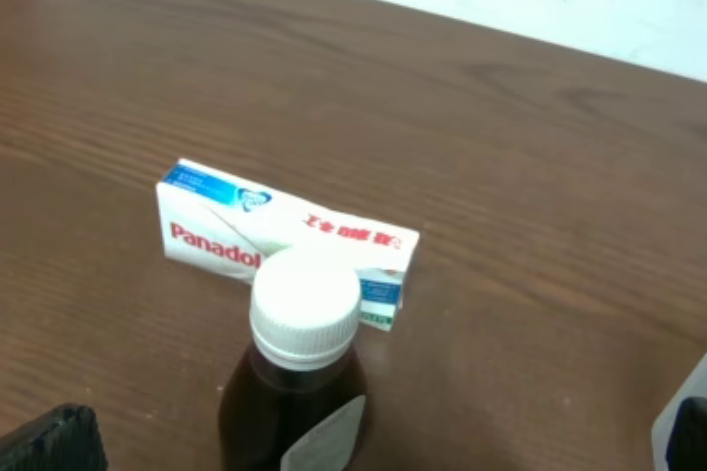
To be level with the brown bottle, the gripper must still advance 6cm.
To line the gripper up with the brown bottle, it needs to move 2cm left.
